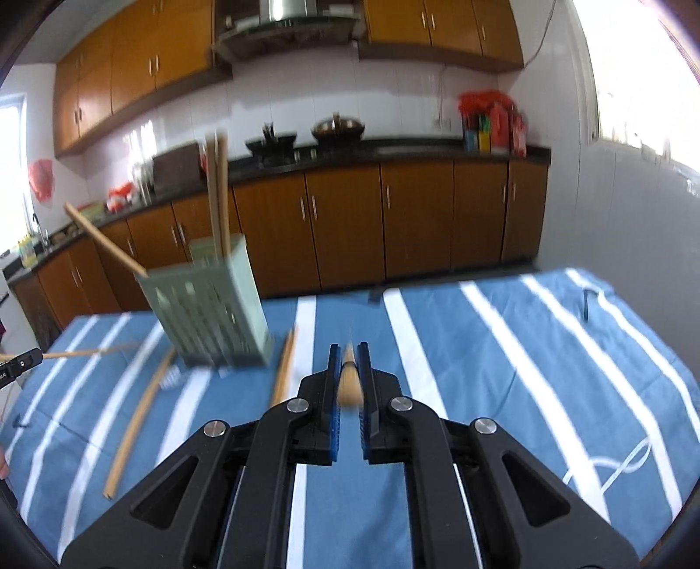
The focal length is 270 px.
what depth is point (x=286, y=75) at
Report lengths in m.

about 1.39 meters

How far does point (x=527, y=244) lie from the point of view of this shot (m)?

about 1.57 meters

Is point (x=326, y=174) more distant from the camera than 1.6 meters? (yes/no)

no

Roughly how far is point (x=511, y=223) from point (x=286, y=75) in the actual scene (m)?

about 1.79 meters

